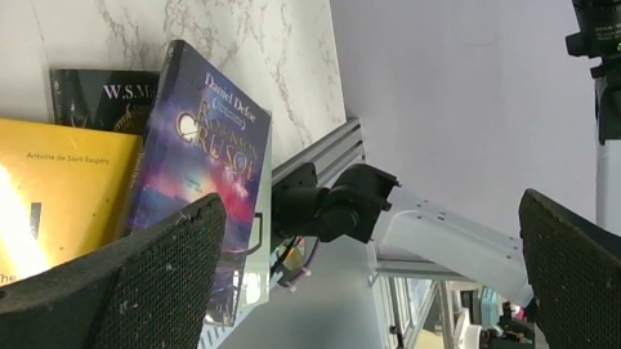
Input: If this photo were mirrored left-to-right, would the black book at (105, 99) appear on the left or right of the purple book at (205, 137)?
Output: right
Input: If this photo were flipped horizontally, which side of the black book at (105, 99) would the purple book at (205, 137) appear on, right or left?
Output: left
